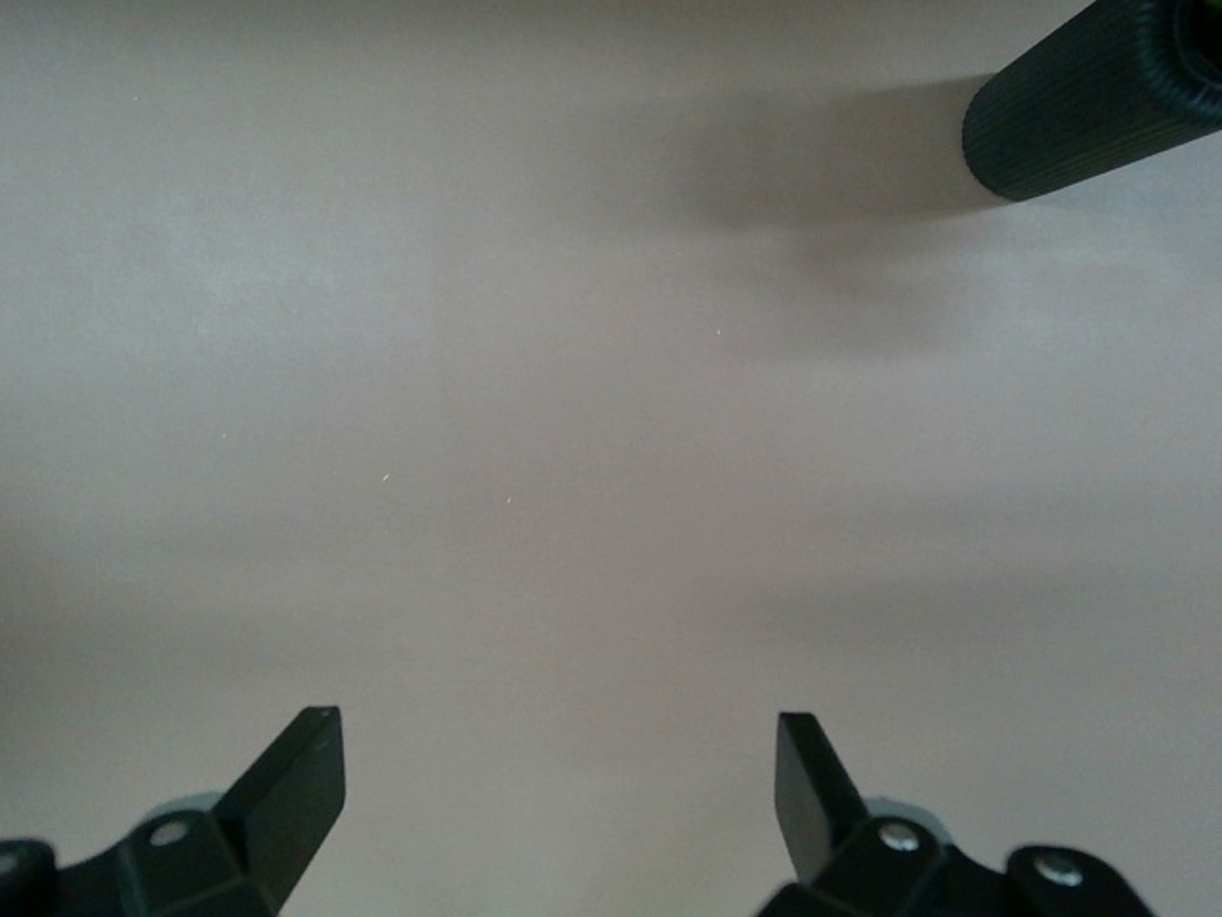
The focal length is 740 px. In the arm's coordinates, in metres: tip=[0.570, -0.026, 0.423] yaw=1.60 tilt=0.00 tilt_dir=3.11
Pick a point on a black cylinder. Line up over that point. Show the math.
Black cylinder: at (1121, 85)
Going straight down, the gripper lands at: (597, 475)
Error right in the picture: about 0.283 m
Error up in the picture: about 0.227 m
Picture right, in the arm's axes = (cos(yaw), sin(yaw)) = (cos(1.60), sin(1.60)) = (-0.029, 1.000)
Picture up, in the arm's axes = (-sin(yaw), cos(yaw)) = (-1.000, -0.029)
Move = error right * picture right + error up * picture up = 0.283 * (-0.029, 1.000) + 0.227 * (-1.000, -0.029) = (-0.235, 0.276) m
Target = tip + move = (0.570, -0.026) + (-0.235, 0.276) = (0.335, 0.250) m
Length of the move = sqrt((-0.235)^2 + 0.276^2) = 0.362 m
Lined up to begin with (within 0.02 m)? 0.362 >= 0.02, so no
